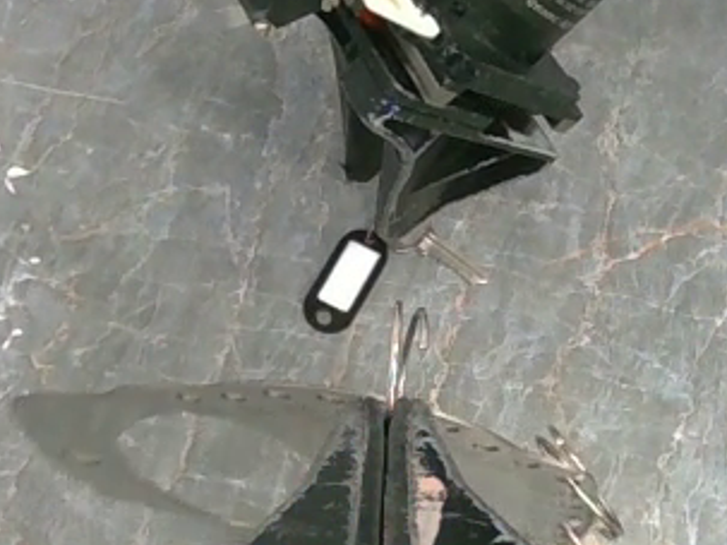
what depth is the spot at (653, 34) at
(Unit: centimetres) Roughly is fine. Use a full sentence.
The distance from the camera to the spot at (653, 34) is 49 cm.

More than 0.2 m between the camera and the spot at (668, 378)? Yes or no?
Yes

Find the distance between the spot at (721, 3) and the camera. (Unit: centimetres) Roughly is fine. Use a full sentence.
Along the camera's viewing axis, the spot at (721, 3) is 50 cm out.

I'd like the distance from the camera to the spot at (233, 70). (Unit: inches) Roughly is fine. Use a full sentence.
The spot at (233, 70) has a depth from the camera of 19 in.

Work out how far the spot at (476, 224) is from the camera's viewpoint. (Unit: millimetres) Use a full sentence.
Along the camera's viewing axis, the spot at (476, 224) is 446 mm out.

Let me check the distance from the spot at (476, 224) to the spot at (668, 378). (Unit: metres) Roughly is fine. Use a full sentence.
The real-world distance between the spot at (476, 224) and the spot at (668, 378) is approximately 0.10 m.

